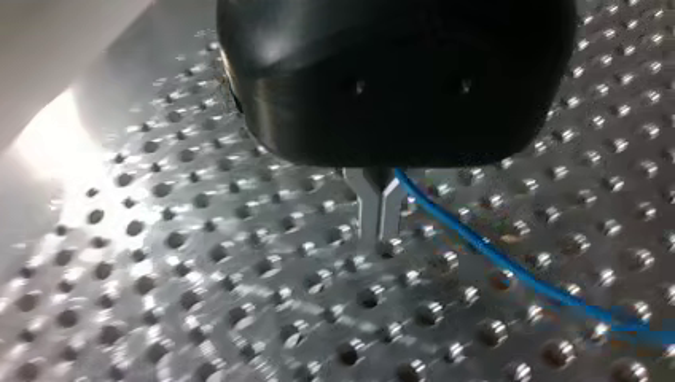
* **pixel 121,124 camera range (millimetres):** 234
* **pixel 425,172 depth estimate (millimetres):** 194
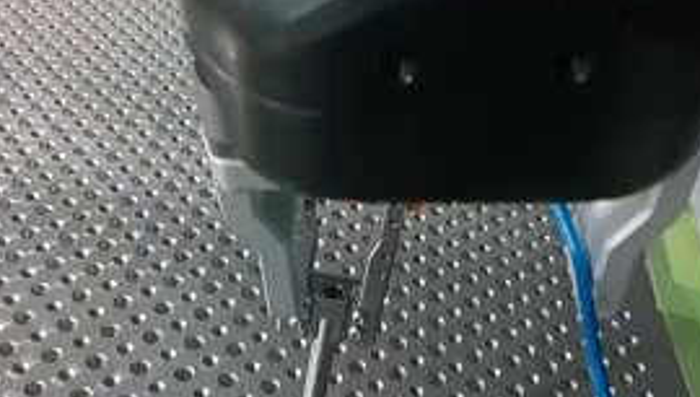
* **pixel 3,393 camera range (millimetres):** 343
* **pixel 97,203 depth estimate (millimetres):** 455
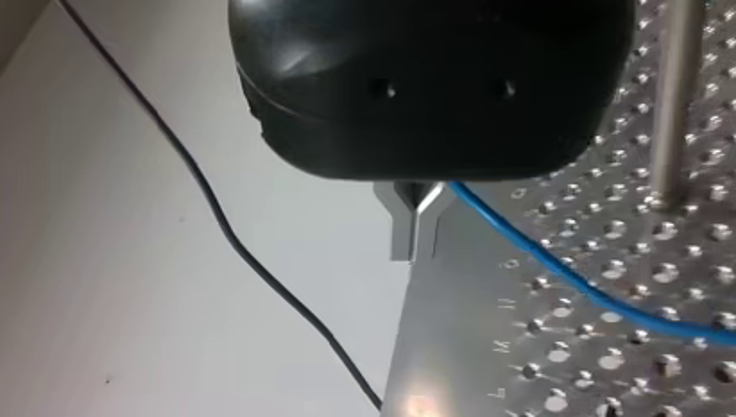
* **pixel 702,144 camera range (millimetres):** 255
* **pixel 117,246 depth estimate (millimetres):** 1373
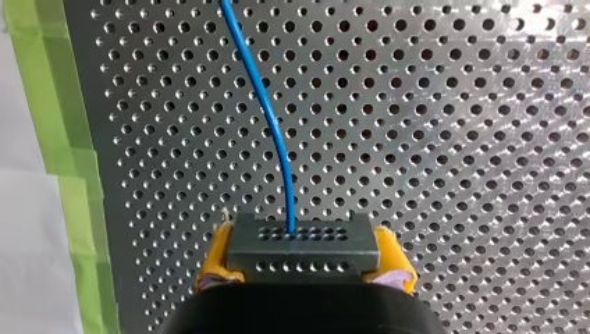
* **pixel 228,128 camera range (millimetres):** 345
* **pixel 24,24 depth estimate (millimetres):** 332
